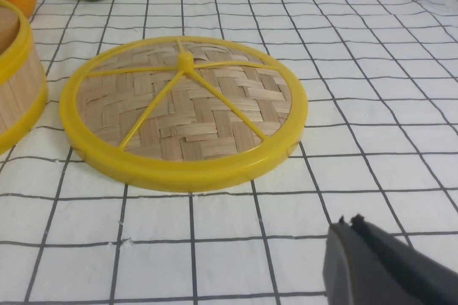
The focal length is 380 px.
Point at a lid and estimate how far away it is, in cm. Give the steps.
Pixel: (183, 110)
Opposite edges: (60, 114), (307, 114)
Span in the image = 307 - 60 = 247 px
Real span ≈ 21.3 cm
Distance = focal length × real span / span in the image = 380 × 21.3 / 247 = 32.8 cm
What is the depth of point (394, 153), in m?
0.325
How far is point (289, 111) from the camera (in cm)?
33.5
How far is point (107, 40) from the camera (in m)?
0.467
